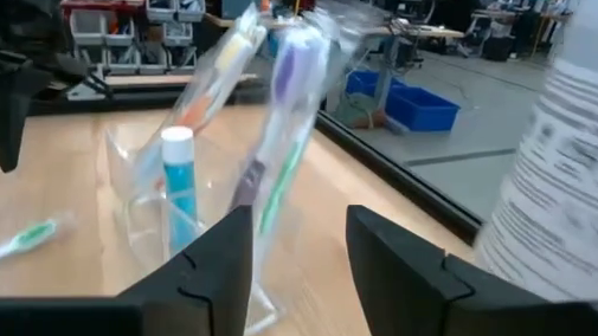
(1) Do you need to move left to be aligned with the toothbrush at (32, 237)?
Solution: Yes
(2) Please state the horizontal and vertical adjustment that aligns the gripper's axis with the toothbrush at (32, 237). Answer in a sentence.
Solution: The in-plane displacement from the gripper axis to the toothbrush at (32, 237) amounts to 0.184 meters left and 0.104 meters down.
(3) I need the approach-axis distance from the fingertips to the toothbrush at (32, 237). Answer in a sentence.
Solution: For the fingertips to be even with the toothbrush at (32, 237), the arm must advance 0.150 meters.
